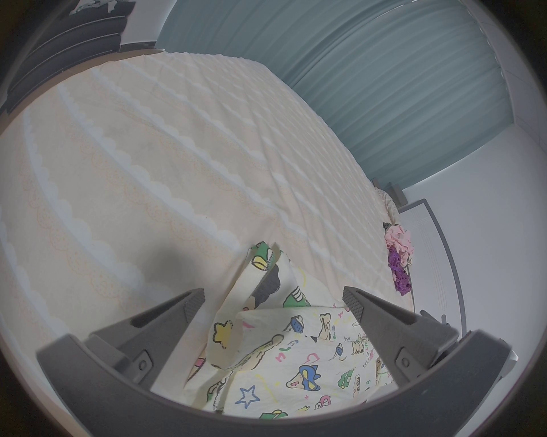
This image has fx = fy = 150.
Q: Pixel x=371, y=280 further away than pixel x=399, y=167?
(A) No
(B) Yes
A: (A) No
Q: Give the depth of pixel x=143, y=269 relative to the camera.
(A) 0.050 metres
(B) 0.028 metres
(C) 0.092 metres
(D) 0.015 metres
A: (C) 0.092 metres
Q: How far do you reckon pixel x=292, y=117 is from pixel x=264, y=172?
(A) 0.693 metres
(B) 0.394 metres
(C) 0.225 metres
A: (B) 0.394 metres
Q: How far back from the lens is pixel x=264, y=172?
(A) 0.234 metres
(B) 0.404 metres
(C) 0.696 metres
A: (A) 0.234 metres
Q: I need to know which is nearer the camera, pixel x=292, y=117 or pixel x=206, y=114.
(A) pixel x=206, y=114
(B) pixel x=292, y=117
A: (A) pixel x=206, y=114
